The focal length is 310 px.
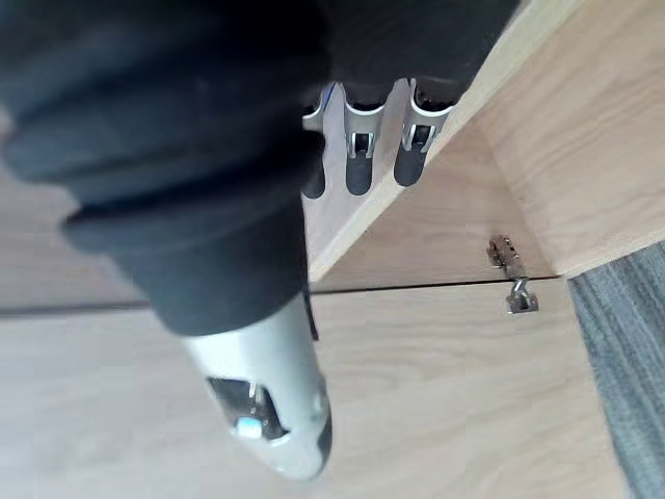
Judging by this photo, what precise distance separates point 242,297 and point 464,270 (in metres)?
0.386

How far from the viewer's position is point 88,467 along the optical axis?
200 mm

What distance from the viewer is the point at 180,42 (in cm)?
3.8

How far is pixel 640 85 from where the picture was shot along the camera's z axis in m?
0.354

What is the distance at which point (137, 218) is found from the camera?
0.167 feet

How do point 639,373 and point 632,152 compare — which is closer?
point 632,152

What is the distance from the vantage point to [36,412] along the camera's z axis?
0.650 ft

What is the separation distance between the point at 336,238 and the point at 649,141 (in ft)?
1.325

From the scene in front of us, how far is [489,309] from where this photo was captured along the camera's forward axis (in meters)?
0.389

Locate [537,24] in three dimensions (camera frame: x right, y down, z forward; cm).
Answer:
(8.0, -8.9, 11.6)

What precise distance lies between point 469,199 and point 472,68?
0.434m

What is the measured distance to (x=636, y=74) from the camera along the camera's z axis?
0.357 metres

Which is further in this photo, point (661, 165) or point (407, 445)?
point (661, 165)

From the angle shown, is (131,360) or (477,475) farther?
(477,475)

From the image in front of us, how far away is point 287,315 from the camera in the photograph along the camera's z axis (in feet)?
0.256

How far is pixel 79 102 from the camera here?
4.5 centimetres

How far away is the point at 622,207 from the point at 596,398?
252mm

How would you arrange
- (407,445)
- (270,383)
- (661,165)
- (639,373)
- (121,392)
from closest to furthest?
(270,383), (121,392), (407,445), (661,165), (639,373)

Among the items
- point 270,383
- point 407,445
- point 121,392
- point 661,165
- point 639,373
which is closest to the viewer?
point 270,383

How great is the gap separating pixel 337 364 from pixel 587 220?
389 millimetres

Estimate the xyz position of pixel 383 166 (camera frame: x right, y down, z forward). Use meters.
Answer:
(0.033, -0.052, 0.173)

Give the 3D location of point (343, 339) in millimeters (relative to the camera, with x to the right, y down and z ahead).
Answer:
(18, 74, 299)
